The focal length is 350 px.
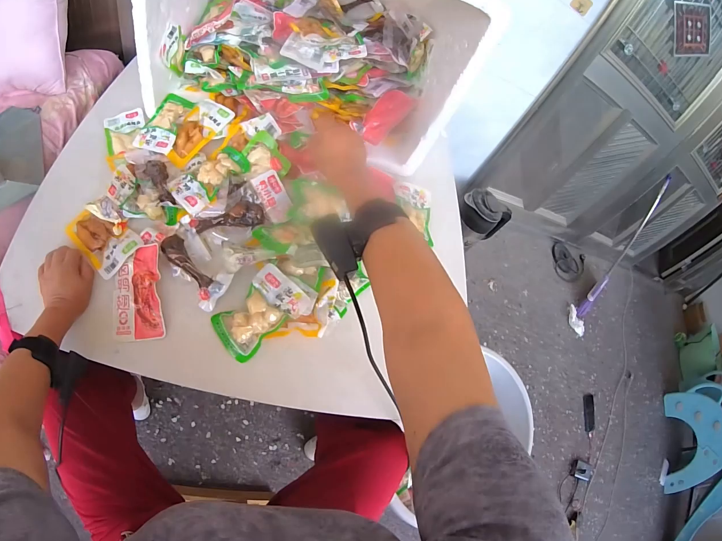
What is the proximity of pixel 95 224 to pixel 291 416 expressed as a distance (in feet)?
2.207

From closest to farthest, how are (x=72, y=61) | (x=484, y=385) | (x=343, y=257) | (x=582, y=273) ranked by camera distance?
(x=484, y=385) → (x=343, y=257) → (x=72, y=61) → (x=582, y=273)

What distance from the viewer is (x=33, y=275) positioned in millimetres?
341

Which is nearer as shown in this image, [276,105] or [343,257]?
[343,257]

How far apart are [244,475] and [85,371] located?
54.2 cm

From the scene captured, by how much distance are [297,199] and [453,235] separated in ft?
1.019

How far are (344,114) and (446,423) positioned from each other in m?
0.561

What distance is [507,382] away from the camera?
2.825 ft

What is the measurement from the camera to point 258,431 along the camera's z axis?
80.4 centimetres

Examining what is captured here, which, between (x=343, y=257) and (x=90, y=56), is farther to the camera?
(x=90, y=56)

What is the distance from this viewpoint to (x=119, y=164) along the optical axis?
0.436 m

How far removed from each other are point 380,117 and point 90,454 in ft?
2.368

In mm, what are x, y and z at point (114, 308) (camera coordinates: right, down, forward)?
(-333, 52, 392)

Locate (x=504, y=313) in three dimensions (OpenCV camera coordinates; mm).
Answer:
(545, 158, 1242)

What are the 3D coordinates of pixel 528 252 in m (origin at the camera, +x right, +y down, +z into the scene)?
(0.759, -0.079, 1.449)

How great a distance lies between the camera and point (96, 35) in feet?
1.965

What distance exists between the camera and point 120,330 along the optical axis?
1.267 feet

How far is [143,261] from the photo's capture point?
42.3 cm

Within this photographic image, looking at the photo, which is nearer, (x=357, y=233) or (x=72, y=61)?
(x=357, y=233)

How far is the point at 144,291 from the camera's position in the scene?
410 millimetres

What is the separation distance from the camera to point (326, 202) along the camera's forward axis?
0.521 m

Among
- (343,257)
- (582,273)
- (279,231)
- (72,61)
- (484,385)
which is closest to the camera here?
(484,385)

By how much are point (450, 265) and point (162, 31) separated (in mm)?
652
